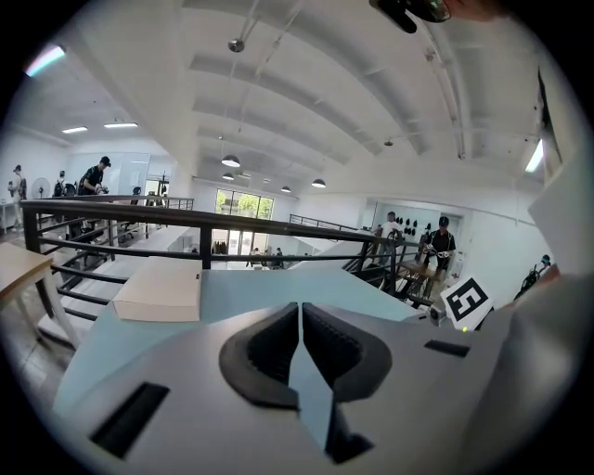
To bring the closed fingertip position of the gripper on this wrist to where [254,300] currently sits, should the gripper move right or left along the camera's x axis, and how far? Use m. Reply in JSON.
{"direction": "left", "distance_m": 0.167}

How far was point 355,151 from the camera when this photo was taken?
429.0 centimetres

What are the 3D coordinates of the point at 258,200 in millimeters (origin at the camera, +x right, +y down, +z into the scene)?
(-1763, -1623, 6007)

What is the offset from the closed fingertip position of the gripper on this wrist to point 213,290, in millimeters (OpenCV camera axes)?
(-325, 147, 347)

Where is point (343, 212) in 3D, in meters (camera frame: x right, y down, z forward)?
(1.746, -0.930, 5.168)

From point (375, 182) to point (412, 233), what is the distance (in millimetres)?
2507

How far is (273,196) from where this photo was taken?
615.1 cm

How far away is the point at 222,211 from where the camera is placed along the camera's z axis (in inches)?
224.72

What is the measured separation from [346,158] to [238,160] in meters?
3.98

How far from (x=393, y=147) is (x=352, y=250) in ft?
11.12

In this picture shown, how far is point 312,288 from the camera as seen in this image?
0.65 m

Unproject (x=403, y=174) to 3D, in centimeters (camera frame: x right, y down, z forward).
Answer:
(315.8, -187.9, 343.4)

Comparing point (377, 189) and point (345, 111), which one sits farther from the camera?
point (377, 189)

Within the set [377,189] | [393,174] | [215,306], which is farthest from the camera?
[377,189]

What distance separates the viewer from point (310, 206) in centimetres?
608.5

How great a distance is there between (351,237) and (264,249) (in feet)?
19.31

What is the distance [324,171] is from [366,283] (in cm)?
598.6

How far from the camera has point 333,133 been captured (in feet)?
11.73

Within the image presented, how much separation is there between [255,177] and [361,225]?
4812 millimetres

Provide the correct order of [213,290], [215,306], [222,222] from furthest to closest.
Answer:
[222,222]
[213,290]
[215,306]

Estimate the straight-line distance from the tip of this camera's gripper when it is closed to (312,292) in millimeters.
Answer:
545

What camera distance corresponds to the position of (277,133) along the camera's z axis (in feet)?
12.16

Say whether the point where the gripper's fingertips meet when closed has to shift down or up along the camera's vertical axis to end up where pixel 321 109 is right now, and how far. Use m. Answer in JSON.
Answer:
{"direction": "up", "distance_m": 3.107}

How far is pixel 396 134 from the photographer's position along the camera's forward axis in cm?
270.4

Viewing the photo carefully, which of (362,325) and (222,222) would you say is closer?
(362,325)

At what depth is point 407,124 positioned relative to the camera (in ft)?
7.14

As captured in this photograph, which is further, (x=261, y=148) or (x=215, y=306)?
(x=261, y=148)
